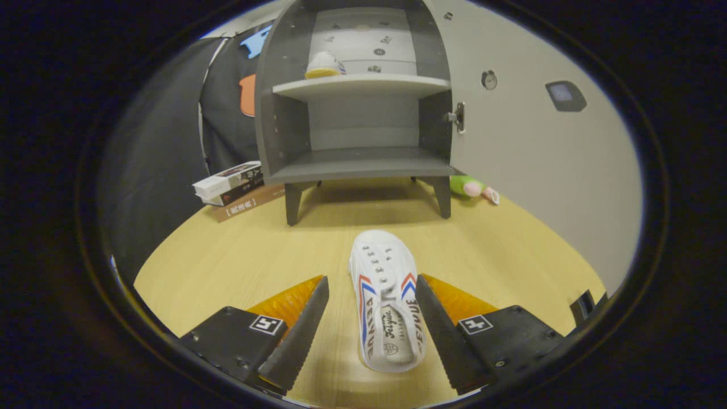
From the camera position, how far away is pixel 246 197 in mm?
422

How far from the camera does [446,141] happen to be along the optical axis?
328mm

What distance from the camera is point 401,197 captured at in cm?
47.0

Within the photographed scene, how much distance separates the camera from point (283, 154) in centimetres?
31.6

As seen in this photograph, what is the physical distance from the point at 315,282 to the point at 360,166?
9.04 inches

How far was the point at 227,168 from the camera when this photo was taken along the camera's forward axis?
70.6 centimetres

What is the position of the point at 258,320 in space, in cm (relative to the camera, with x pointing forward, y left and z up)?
(6.0, 5.6, -6.5)

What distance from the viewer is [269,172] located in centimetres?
26.7

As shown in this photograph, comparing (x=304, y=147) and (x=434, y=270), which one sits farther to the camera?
(x=304, y=147)

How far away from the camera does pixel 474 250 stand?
0.887 ft

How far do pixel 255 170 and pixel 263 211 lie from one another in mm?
150

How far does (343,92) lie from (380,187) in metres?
0.318

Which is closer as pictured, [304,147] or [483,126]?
[483,126]

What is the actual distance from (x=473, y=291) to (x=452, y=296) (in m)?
0.142

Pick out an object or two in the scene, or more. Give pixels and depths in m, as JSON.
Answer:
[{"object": "tabletop", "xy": [227, 255], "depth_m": 0.260}, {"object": "shoe cabinet", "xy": [358, 113], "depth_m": 0.454}, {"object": "white canvas shoe", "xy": [386, 300], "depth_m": 0.162}]

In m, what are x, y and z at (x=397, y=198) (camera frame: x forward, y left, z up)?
(0.465, -0.073, 0.024)

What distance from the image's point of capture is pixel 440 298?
0.101 m
